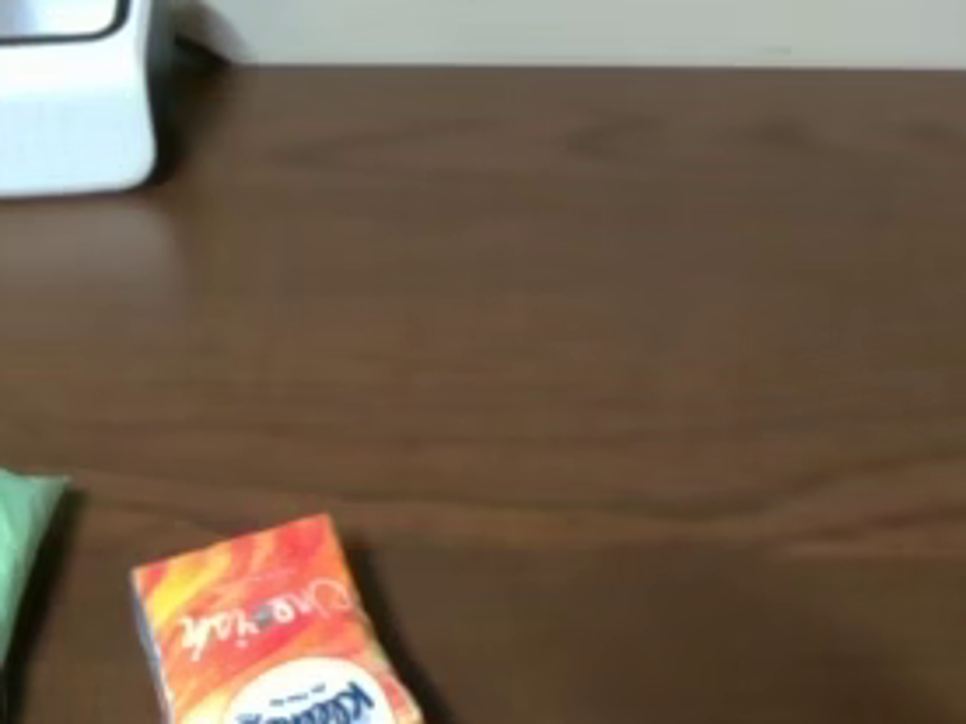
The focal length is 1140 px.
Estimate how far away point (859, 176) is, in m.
0.497
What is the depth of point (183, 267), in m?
0.443
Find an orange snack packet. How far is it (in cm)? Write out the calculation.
Location: (292, 715)
Edge pixels: (166, 722), (384, 656)
Size in pixels = √((384 - 166)² + (722 - 656)²) = 228 px
Actual size ≈ 4.8 cm
Distance from the camera = focal length × actual size / size in pixels = 1140 × 4.8 / 228 = 24.0 cm
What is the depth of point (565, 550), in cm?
32.0
